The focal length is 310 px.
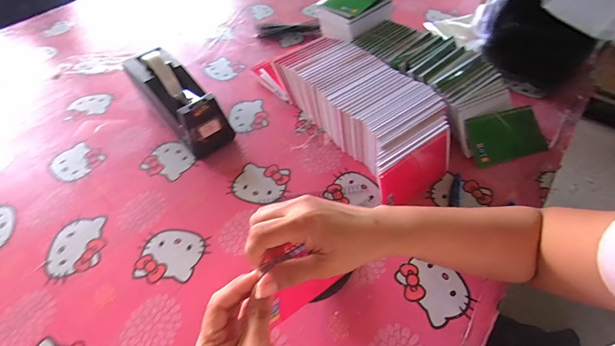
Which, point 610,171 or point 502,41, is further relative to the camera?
point 610,171

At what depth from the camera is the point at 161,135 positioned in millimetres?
535

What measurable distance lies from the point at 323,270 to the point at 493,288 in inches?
9.68

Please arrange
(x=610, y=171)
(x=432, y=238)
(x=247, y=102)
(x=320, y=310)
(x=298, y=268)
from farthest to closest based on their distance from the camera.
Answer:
(x=610, y=171)
(x=247, y=102)
(x=320, y=310)
(x=432, y=238)
(x=298, y=268)

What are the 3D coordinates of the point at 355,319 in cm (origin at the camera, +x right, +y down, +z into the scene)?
(5.5, 16.8, 35.0)

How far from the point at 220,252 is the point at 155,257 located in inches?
3.32

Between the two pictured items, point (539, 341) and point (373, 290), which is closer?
point (373, 290)

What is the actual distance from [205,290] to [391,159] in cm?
28.2

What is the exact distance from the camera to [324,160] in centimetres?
48.6

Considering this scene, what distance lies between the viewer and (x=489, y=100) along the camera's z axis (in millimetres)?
495

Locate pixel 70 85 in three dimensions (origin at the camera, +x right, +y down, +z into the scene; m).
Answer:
(-0.482, -0.178, 0.620)

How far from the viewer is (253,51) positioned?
67.8 cm

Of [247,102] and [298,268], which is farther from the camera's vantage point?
[247,102]

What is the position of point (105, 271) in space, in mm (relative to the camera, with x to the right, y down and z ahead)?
(-257, 125, 388)

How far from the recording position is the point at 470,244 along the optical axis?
298 mm

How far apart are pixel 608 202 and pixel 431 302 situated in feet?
5.45

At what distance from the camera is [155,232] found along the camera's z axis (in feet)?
1.38

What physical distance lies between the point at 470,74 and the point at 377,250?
405 millimetres

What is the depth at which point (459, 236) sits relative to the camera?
11.53 inches

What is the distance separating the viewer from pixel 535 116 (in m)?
0.52

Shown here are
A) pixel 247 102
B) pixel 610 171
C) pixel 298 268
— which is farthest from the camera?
pixel 610 171

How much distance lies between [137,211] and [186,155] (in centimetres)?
11.3

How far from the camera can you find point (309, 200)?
251 mm
